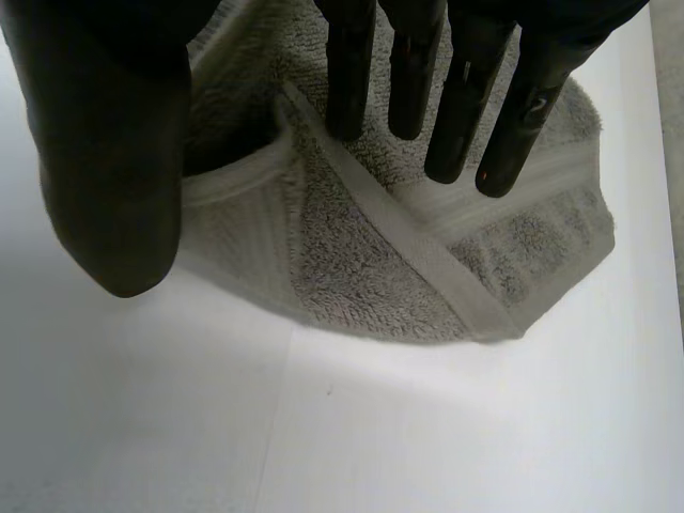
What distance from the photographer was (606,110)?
0.489 metres

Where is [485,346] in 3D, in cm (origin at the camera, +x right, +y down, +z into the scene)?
(8.3, 5.3, 23.8)

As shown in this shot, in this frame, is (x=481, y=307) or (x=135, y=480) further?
(x=481, y=307)

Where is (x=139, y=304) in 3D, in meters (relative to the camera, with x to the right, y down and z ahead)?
(-0.061, 0.016, 0.129)

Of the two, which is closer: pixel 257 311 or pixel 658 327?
pixel 257 311

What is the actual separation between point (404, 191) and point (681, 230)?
0.540m

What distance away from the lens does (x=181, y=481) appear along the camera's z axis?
0.423 ft

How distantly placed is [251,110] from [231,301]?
68mm

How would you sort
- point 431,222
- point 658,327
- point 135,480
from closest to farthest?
point 135,480 < point 431,222 < point 658,327

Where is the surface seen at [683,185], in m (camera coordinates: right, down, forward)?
(0.465, -0.091, 0.562)

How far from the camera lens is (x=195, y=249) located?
13.8 cm

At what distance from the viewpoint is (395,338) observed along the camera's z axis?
7.50 inches

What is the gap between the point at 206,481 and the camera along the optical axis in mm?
133

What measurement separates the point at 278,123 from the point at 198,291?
66mm

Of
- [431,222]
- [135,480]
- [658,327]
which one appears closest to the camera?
[135,480]

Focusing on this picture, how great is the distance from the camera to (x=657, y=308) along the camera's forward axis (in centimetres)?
46.6

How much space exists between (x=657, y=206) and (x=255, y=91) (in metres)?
0.584

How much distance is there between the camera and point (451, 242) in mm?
220

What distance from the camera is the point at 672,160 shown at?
0.580 m

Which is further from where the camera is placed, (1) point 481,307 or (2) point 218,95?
(1) point 481,307

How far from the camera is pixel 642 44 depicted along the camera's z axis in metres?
0.625

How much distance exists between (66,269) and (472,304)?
178 mm

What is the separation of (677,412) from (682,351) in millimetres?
91
